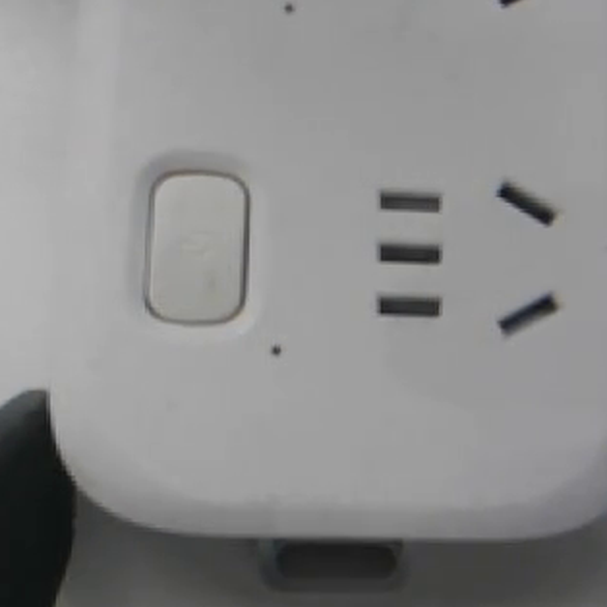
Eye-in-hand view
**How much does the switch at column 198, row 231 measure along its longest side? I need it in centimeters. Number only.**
1.8

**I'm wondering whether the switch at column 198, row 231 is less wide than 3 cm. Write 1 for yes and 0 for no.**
1

